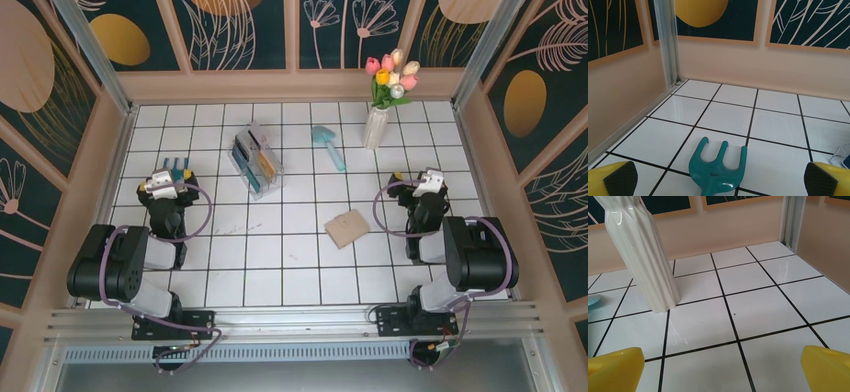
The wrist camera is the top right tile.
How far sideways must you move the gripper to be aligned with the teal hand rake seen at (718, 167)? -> left by 0.2 cm
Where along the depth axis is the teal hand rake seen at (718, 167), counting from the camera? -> roughly 22.2 cm
